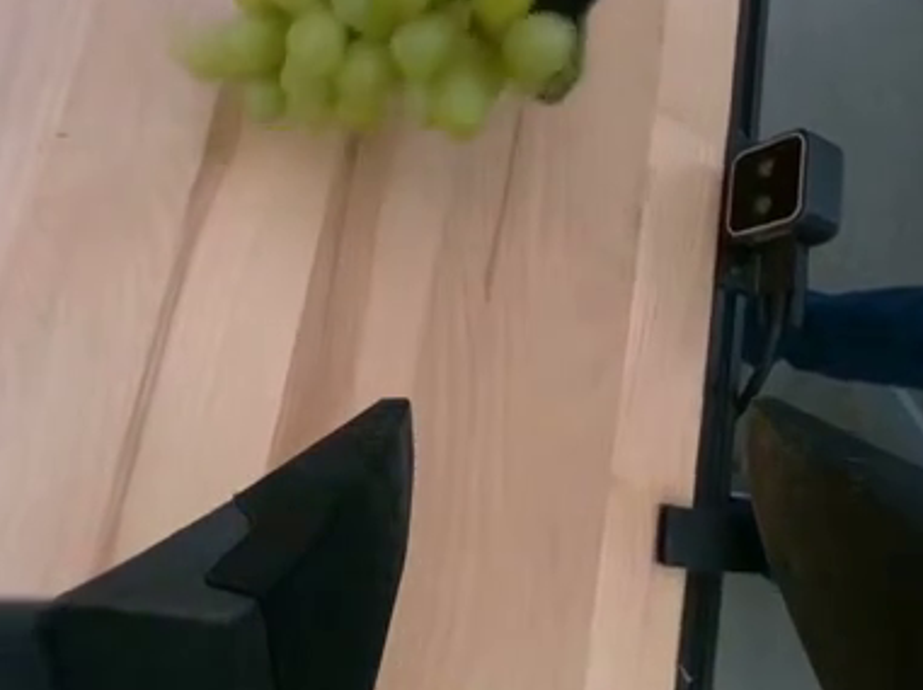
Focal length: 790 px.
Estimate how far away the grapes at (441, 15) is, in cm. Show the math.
True size ≈ 11.6 cm
Edge pixels: (235, 6), (572, 22)
Apparent size = sqrt((572 - 235)^2 + (22 - 6)^2) = 337 px
Distance from the camera = focal length * true size / apparent size = 790 * 11.6 / 337 = 27.2 cm
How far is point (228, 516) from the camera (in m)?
0.071
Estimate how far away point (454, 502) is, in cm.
30.2
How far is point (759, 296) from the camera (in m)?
0.364
